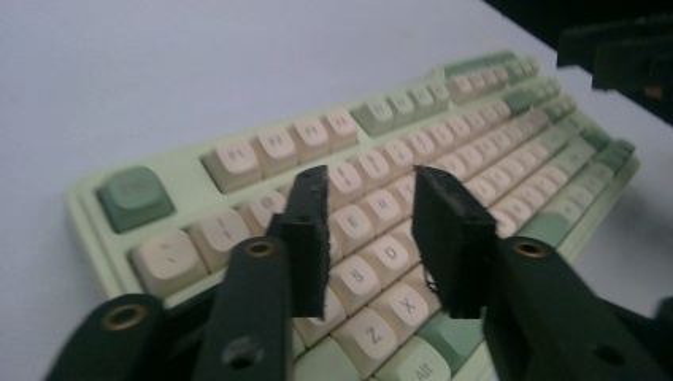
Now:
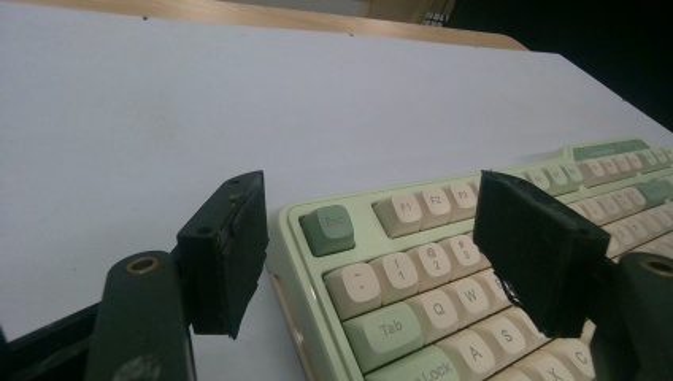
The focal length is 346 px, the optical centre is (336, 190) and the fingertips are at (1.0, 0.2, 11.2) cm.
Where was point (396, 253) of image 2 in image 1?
[224, 210]
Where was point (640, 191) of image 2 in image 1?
[506, 102]
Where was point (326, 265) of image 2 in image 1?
[131, 241]
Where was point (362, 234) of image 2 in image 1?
[183, 195]
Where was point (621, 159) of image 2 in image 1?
[489, 73]
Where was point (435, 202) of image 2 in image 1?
[276, 144]
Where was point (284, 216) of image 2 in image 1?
[75, 193]
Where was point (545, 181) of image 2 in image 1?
[409, 104]
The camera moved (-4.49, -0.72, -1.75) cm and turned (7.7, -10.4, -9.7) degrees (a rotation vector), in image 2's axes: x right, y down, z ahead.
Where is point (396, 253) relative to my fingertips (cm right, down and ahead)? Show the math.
Same point in image 1: (224, 210)
Lens distortion: small
Without the rotation = (224, 210) rotated by (-7.7, 10.4, 9.7) degrees = (283, 242)
Disparity in x = 283 - 396 = -113 px
Pixels from centre = 283 - 336 = -53 px
Depth = (focal length * move right - pixels from centre * move ahead) / disparity = (346 * (-4.49) - (-53) * (-1.75)) / (-113) = (-1553.54 - 92.75) / (-113) = -1646.29 / (-113) = 14.6 cm
Right of the camera = (x - centre x) * depth / focal length = (396 - 336) * 14.6 / 346 = 2.5 cm
Down from the camera = (y - centre y) * depth / focal length = (253 - 190) * 14.6 / 346 = 2.7 cm
Offset = (right, down, depth) - fingertips = (2.5, 2.7, 14.6) - (1.0, 0.2, 11.2) = (1.5, 2.5, 3.4) cm
Between the fingers? no
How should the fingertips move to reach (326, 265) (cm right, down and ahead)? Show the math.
Same point in image 1: (131, 241)
Lens distortion: small
Without the rotation = (131, 241) rotated by (-7.7, 10.4, 9.7) degrees = (196, 255)
Disparity in x = 196 - 326 = -130 px
Pixels from centre = 196 - 336 = -140 px
Depth = (focal length * move right - pixels from centre * move ahead) / disparity = (346 * (-4.49) - (-140) * (-1.75)) / (-130) = (-1553.54 - 245) / (-130) = -1798.54 / (-130) = 13.8 cm
Right of the camera = (x - centre x) * depth / focal length = (326 - 336) * 13.8 / 346 = -0.4 cm
Down from the camera = (y - centre y) * depth / focal length = (265 - 190) * 13.8 / 346 = 3.0 cm
Offset = (right, down, depth) - fingertips = (-0.4, 3.0, 13.8) - (1.0, 0.2, 11.2) = (-1.4, 2.8, 2.6) cm
Between the fingers? no
